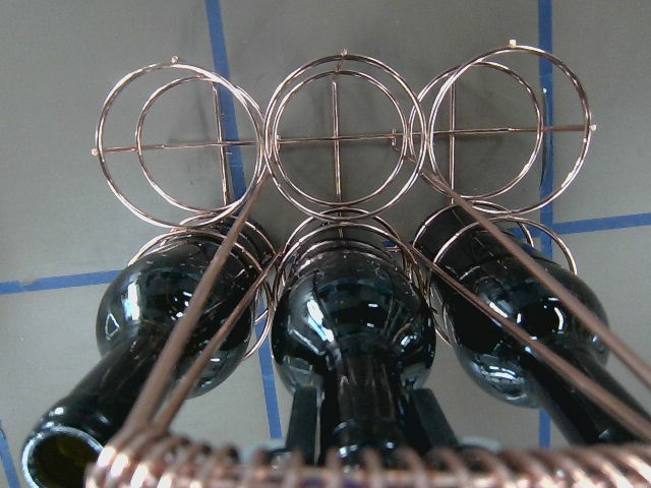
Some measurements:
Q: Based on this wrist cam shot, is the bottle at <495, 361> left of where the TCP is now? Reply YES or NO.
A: NO
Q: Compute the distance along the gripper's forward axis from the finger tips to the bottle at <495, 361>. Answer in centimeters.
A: I'd say 3.9 centimetres.
